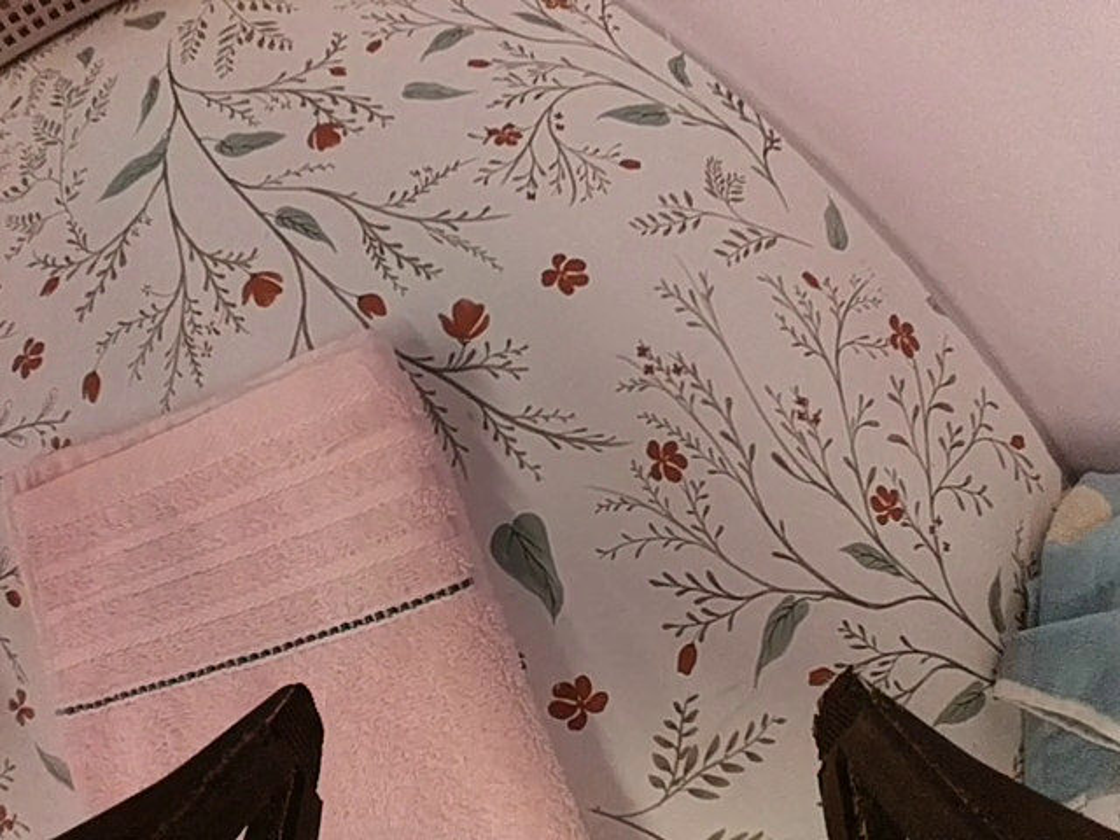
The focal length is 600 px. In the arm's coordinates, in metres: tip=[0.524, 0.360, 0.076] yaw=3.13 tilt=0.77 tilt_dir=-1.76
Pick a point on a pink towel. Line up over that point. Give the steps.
Pink towel: at (270, 538)
Going straight down, the gripper lands at: (532, 677)
Offset right in the picture ≈ -0.075 m
Offset up in the picture ≈ 0.038 m
Picture right, in the arm's axes = (cos(yaw), sin(yaw)) = (cos(3.13), sin(3.13)) = (-1.000, 0.012)
Picture up, in the arm's axes = (-sin(yaw), cos(yaw)) = (-0.012, -1.000)
Move = offset right * picture right + offset up * picture up = -0.075 * (-1.000, 0.012) + 0.038 * (-0.012, -1.000) = (0.075, -0.039) m
Goal = tip + move = (0.524, 0.360) + (0.075, -0.039) = (0.599, 0.321) m
Length of the move = sqrt(0.075^2 + (-0.039)^2) = 0.085 m
Lined up before moving (within 0.02 m)? 0.085 >= 0.02, so no
